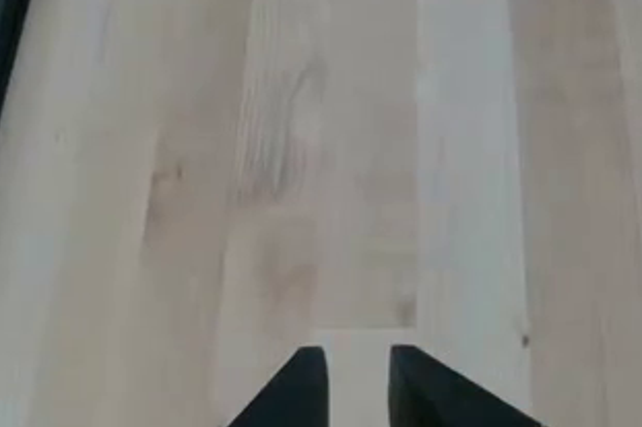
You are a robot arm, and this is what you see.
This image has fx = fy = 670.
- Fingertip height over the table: 0.186 meters.
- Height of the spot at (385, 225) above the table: 0.000 meters.
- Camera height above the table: 0.293 meters.
